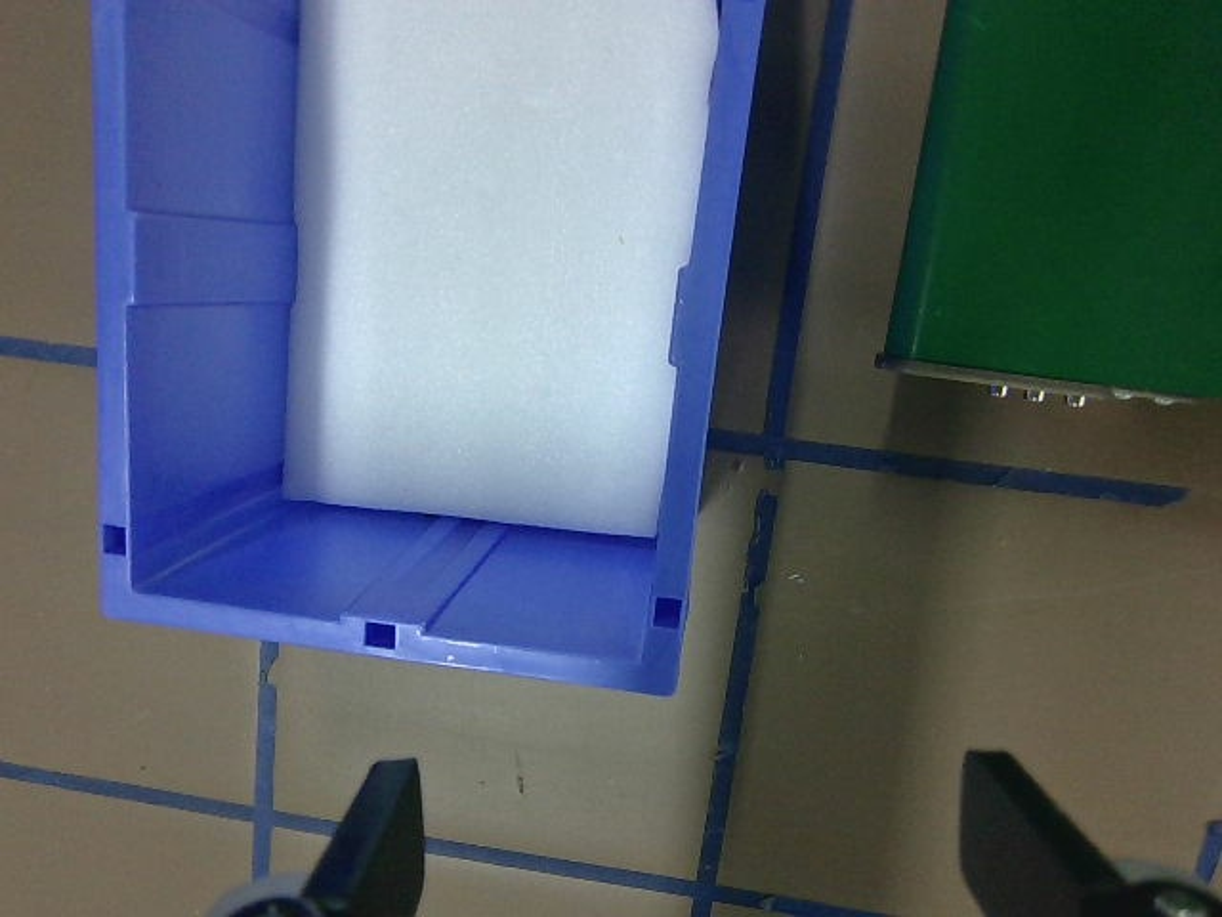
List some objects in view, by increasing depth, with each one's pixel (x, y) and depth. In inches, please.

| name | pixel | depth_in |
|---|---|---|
| blue plastic bin | [195, 98] | 12.0 |
| green metal box | [1064, 234] | 12.2 |
| white foam sheet | [495, 199] | 14.6 |

